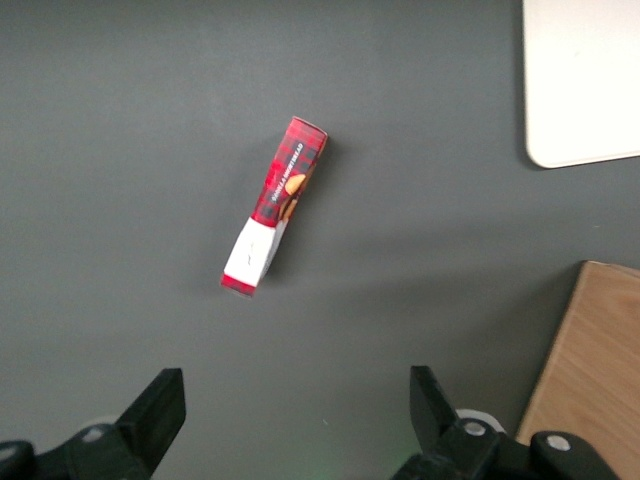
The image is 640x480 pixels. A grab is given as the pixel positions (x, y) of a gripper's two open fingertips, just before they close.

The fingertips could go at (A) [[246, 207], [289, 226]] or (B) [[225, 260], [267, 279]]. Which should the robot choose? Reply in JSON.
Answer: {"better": "A", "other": "off_balance"}

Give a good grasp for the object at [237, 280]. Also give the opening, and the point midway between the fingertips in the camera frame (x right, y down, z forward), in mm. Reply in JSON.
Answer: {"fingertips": [[250, 198], [292, 219]], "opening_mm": 55, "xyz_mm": [-60, -42, 455]}

